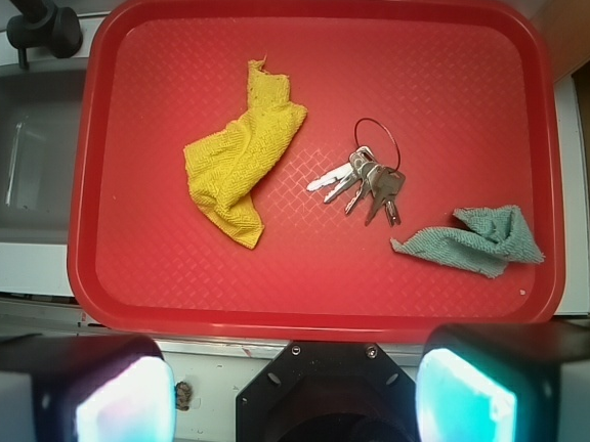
Query: How far is it from the small blue-grey cloth near <479, 240> over to the silver keys near <367, 183>?
Result: Approx. 10.2 centimetres.
Query: I need the actual distance from the dark curved tap near <34, 18> to the red tray near <310, 302>, not the on-screen one.
Result: Approx. 37.9 centimetres.
Query: Order the grey sink basin near <18, 158> and the small blue-grey cloth near <479, 240> by distance to the camera: which is closest?
Result: The small blue-grey cloth.
